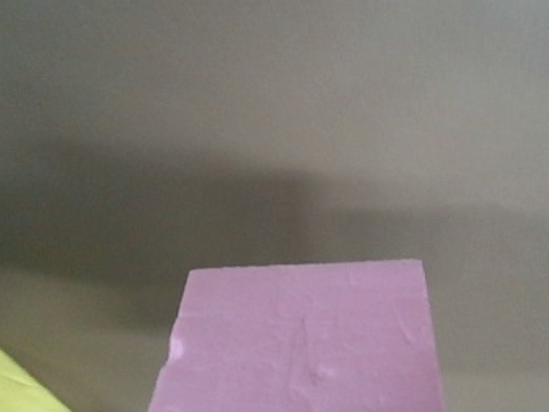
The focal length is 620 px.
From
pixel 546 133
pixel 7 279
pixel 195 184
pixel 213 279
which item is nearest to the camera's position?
pixel 213 279

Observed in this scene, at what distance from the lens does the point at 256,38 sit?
0.182 metres

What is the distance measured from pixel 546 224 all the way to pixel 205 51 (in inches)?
5.08

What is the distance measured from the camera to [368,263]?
0.155m

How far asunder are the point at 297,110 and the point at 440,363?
0.418 feet

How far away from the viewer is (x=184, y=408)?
0.405ft

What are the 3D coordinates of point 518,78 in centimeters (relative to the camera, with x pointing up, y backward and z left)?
(3.9, -17.9, -7.4)

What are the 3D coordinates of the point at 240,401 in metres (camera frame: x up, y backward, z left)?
(-0.039, -0.122, 0.007)

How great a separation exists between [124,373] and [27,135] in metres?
0.113

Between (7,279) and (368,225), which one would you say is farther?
(7,279)

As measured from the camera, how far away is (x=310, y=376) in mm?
125

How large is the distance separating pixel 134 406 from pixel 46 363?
1.64 inches

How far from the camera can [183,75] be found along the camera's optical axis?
0.190m

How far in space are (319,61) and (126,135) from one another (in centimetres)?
6.7

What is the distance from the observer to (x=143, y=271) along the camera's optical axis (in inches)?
9.24

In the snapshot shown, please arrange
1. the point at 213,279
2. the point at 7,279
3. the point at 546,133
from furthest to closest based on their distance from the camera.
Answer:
1. the point at 7,279
2. the point at 546,133
3. the point at 213,279

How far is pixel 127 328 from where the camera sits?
25.3cm

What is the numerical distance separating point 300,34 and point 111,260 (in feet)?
0.363

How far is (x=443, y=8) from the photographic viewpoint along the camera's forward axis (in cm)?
17.1

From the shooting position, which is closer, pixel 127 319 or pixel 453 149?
pixel 453 149

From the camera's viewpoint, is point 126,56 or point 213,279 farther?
point 126,56

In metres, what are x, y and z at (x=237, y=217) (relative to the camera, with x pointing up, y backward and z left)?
(-0.004, -0.217, 0.012)

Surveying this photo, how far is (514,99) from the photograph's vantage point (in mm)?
183
